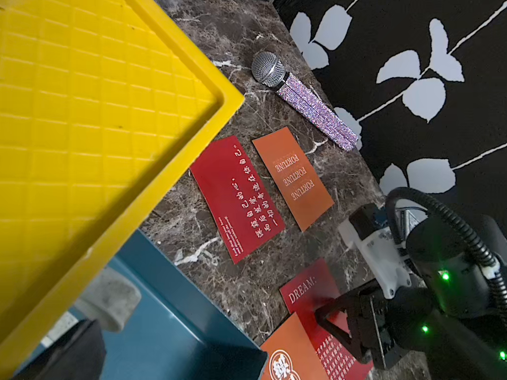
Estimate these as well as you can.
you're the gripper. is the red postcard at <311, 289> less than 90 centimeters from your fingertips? yep
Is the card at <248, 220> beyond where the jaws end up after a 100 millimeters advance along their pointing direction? yep
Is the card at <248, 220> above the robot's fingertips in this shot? yep
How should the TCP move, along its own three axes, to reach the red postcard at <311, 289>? right by 6.9 centimeters; down by 26.6 centimeters; forward by 24.3 centimeters
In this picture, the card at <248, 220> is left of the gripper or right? left
